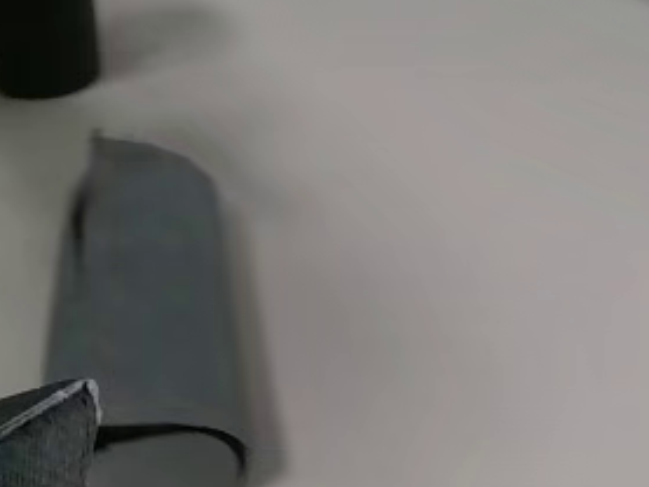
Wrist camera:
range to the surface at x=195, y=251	327 mm
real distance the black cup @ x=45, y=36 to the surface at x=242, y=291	193 mm
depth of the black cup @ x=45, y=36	465 mm
